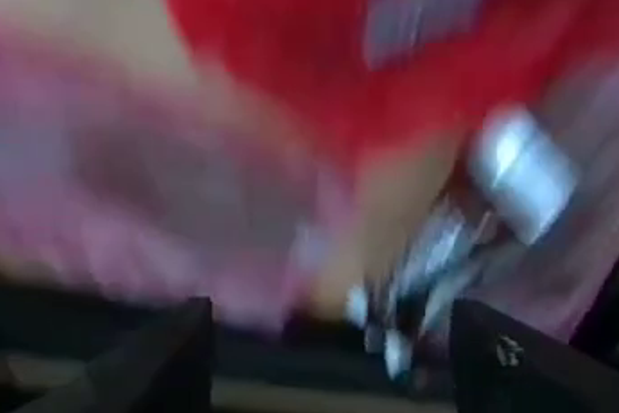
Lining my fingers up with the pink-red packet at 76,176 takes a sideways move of 68 mm left.
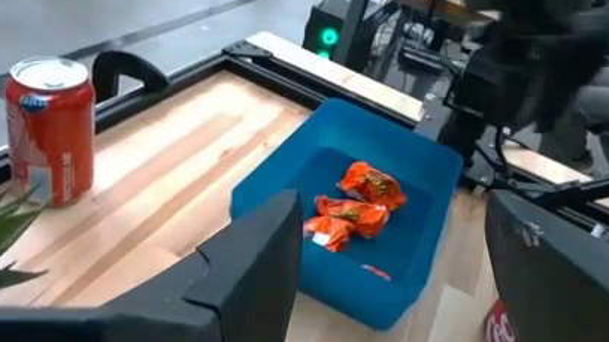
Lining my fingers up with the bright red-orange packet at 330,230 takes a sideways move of 35 mm left.
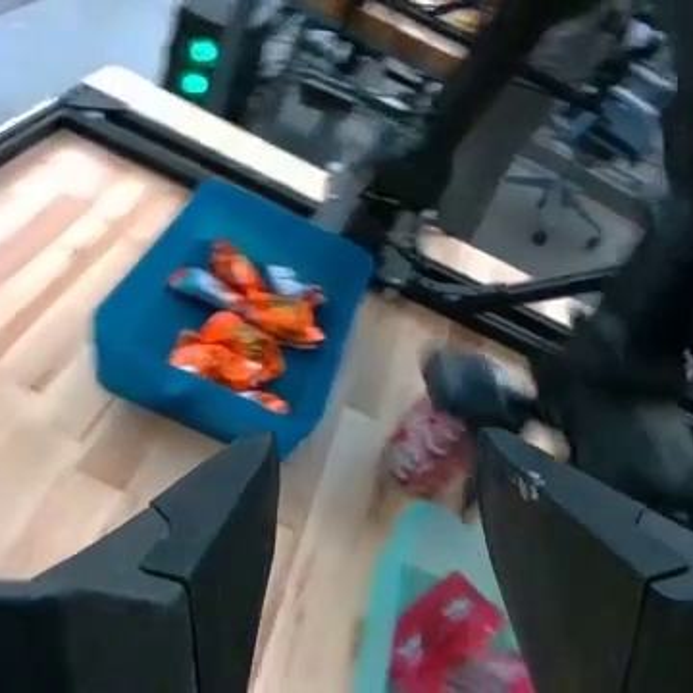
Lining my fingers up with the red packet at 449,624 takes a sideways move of 78 mm right.
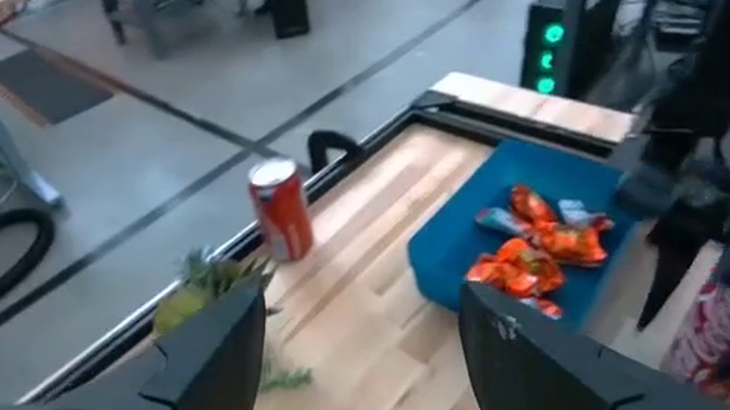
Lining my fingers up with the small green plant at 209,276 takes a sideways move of 124 mm left.
